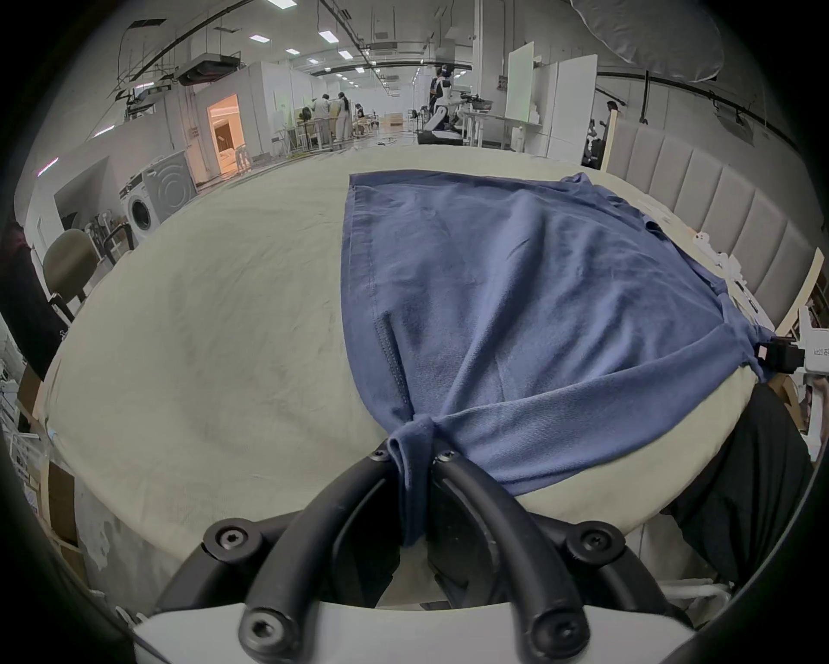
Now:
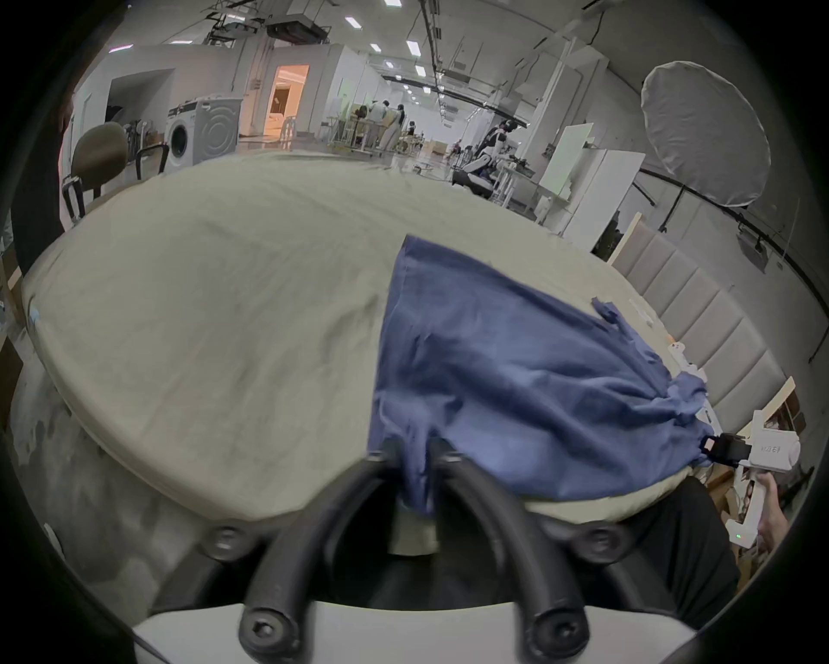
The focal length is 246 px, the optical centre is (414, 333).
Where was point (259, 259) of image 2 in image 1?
[211, 292]
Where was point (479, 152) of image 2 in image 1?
[433, 107]
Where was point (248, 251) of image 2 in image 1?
[201, 288]
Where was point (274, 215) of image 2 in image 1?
[225, 241]
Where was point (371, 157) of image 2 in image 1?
[332, 152]
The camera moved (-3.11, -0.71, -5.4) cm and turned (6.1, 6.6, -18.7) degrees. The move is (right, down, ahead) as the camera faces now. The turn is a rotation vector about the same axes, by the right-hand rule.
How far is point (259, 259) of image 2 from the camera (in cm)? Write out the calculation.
Match in image 1: (211, 292)
Lens distortion: too large to triangulate
Depth ≈ 22.1 cm
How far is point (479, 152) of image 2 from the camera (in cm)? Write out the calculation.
Match in image 1: (433, 107)
Lens distortion: too large to triangulate
Depth ≈ 325.6 cm
